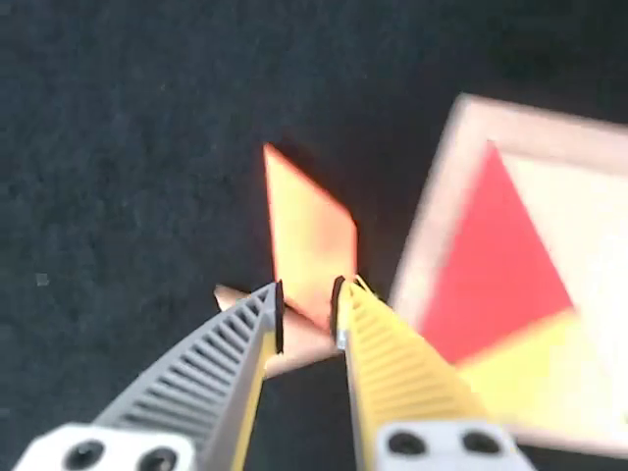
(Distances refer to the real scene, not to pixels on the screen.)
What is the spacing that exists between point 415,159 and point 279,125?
0.04 metres

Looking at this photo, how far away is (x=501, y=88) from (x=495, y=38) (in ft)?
0.04

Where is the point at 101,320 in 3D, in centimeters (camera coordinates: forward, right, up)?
(15.4, -6.9, -3.1)

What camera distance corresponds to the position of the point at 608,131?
0.422 ft

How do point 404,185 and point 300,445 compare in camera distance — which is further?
point 300,445

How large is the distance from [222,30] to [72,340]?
116mm

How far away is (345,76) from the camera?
12.3 centimetres

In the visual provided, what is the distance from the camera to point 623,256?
14.5 centimetres

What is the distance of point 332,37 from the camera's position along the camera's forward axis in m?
0.12

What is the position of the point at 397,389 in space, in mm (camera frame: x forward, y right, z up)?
(88, 19, -31)

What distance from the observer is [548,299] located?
0.15 metres

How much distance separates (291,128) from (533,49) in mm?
69

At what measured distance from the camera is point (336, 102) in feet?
0.41

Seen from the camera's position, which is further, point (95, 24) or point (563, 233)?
point (563, 233)

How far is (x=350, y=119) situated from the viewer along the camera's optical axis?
0.419ft

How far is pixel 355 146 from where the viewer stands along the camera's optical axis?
131 mm

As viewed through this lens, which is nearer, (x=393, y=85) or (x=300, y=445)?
(x=393, y=85)

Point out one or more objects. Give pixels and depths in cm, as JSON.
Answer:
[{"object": "tan triangle", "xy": [295, 344], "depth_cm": 15.8}]
